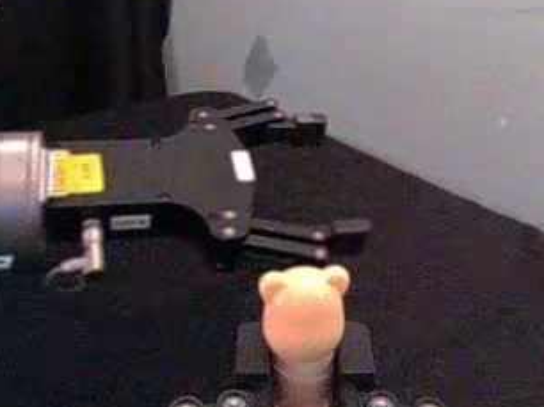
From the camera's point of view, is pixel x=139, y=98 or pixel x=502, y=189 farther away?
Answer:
Pixel x=139, y=98
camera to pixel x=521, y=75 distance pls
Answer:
52.4 cm
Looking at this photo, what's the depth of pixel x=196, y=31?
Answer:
90.8 cm
